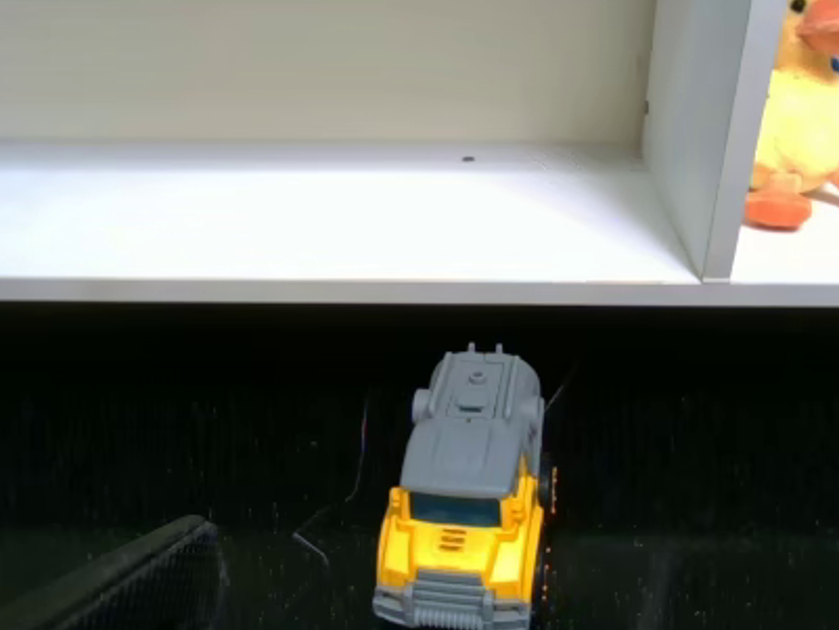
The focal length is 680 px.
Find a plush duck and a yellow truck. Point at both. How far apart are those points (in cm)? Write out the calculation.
Plush duck: pixel (808, 122), depth ≈ 33.2 cm
Yellow truck: pixel (461, 568), depth ≈ 23.3 cm
Difference across the image ≈ 25.0 cm
Depth difference = 33.2 − 23.3 = 9.9 cm
Total distance = √(difference across the image² + depth difference²) = √(25.0² + 9.9²) = 26.9 cm
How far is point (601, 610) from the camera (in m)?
0.268
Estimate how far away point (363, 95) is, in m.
0.442
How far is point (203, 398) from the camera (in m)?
0.379
